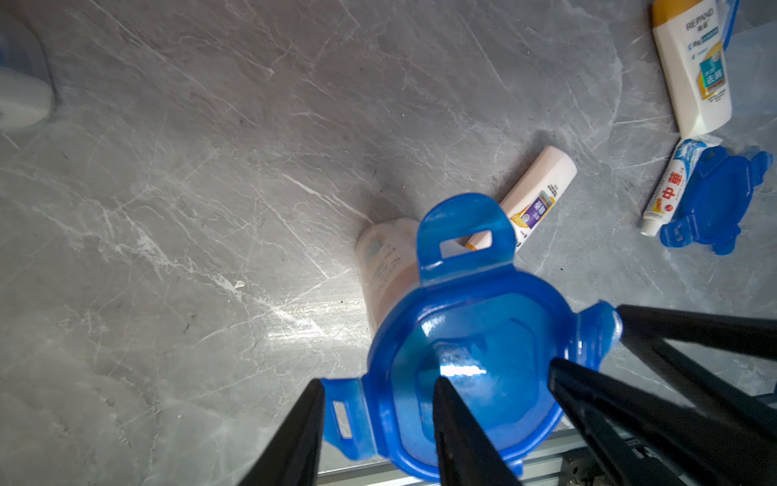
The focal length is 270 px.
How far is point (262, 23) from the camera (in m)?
0.185
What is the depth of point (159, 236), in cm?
20.3
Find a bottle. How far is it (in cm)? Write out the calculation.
Position in the image: (527, 203)
Edge pixels: (517, 183), (549, 209)
Apparent size = √((549 − 517)² + (209 − 183)²) = 41 px
Physical size ≈ 3.4 cm
Distance from the camera = focal length × physical size / apparent size = 270 × 3.4 / 41 = 22.4 cm
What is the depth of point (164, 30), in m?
0.176
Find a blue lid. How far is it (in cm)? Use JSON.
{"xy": [481, 328], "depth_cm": 9.6}
